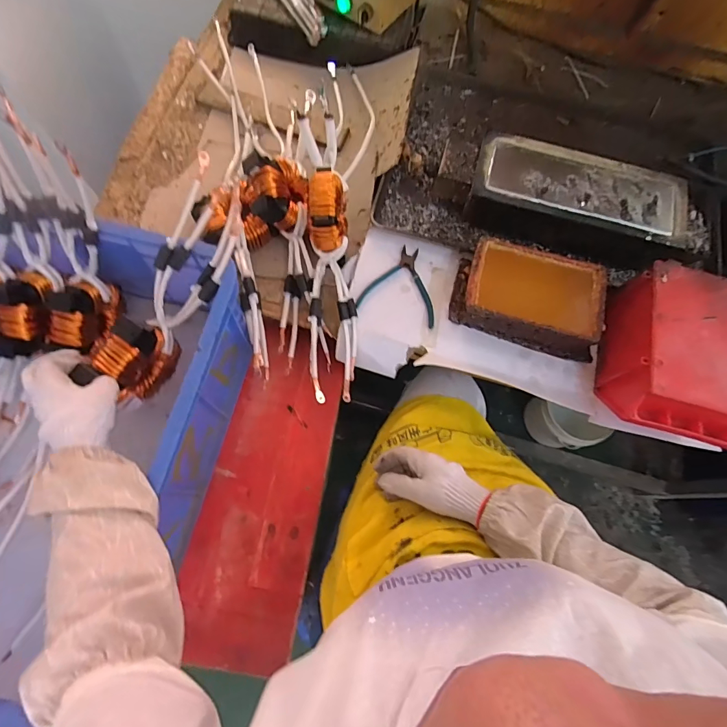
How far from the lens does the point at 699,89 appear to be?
0.879 m

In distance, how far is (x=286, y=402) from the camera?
682mm

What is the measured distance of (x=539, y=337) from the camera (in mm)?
637

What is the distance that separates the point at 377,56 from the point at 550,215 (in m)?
0.489

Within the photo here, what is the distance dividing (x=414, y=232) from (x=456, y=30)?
54.6 cm

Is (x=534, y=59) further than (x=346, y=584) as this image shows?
Yes

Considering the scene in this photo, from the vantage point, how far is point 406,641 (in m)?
0.258

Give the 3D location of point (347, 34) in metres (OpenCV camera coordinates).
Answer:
(-0.031, -0.646, 0.813)

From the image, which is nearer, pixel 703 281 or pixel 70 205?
pixel 70 205

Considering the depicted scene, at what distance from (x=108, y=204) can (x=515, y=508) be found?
2.602ft

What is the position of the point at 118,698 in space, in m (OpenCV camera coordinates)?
(-0.172, 0.234, 0.291)

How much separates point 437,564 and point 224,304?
1.279ft

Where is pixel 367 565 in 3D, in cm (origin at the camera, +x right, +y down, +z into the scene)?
(0.4, 24.5, 50.3)

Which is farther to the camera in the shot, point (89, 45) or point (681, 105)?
point (89, 45)

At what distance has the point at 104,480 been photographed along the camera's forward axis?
41.9 cm

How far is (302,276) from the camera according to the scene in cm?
68.5

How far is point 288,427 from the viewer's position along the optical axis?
0.667 m

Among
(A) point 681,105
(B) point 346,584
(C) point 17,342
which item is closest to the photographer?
(B) point 346,584

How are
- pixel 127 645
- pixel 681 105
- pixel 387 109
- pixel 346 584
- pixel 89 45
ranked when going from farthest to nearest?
pixel 89 45 → pixel 681 105 → pixel 387 109 → pixel 346 584 → pixel 127 645

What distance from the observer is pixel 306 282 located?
66.7 cm

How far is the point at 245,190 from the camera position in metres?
0.703

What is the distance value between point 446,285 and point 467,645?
1.766 feet

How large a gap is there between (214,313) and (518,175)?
20.60 inches
